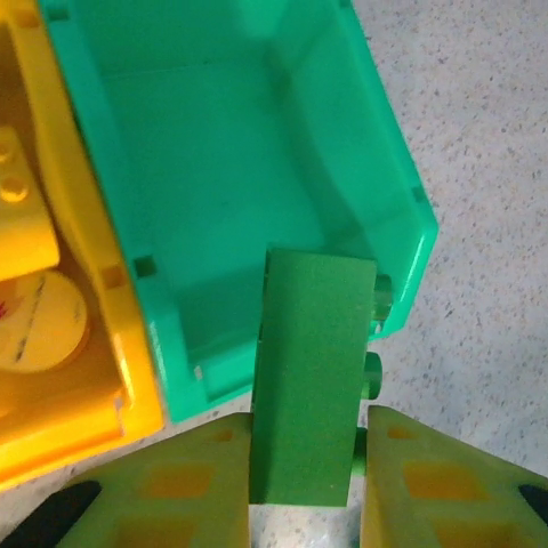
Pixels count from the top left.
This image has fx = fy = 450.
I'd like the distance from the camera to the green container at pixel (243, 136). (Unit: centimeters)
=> 24.2 centimeters
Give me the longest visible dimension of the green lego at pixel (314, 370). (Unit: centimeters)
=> 4.6 centimeters
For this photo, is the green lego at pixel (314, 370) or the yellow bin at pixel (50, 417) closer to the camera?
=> The green lego
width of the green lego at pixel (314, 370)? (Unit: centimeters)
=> 2.4 centimeters
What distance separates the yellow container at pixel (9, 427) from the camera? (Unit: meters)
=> 0.149 meters
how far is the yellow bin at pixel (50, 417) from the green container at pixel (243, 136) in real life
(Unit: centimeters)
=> 16.3 centimeters
